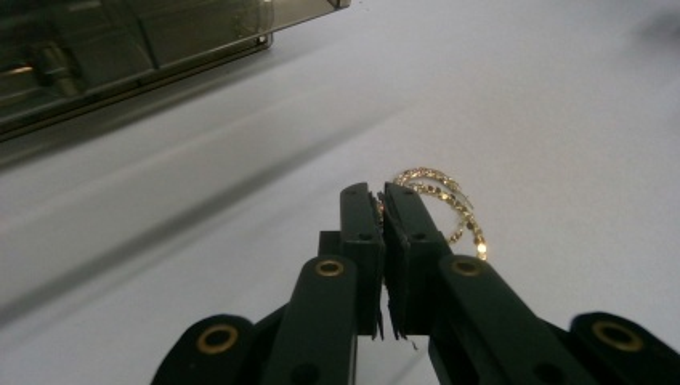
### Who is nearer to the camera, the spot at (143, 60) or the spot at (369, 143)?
That's the spot at (143, 60).

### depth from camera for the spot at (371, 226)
About 87 mm from the camera.

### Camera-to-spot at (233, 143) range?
182 mm from the camera.

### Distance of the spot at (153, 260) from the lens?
Maybe 148 mm.

